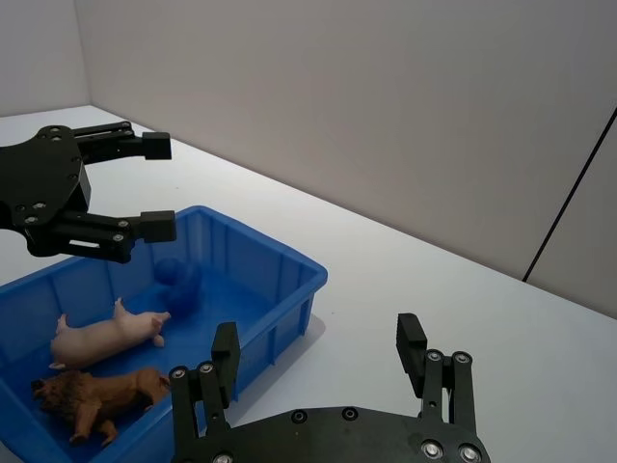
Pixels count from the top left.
1. Okay, pixel (x=485, y=203) versus the pink pig at (x=104, y=334): which one's closer to the camera?
The pink pig at (x=104, y=334) is closer.
2. What's the depth of the brown lion at (x=94, y=399) in this frame?
0.254 meters.
3. Can you tell how far pixel (x=80, y=190) is from the camera?
The camera is 0.220 meters from pixel (x=80, y=190).
4. Length of the straight line joining pixel (x=80, y=190) and the brown lion at (x=94, y=399)?
0.142 meters
5. What's the distance between pixel (x=282, y=367) and the pink pig at (x=104, y=334)?
Straight line: 0.153 meters.
6. In this picture, how far from the camera is pixel (x=282, y=367)?
Close to 0.341 meters.
7. Is the gap between the camera and pixel (x=544, y=309) smaller than 0.36 meters? Reply YES or NO.
NO
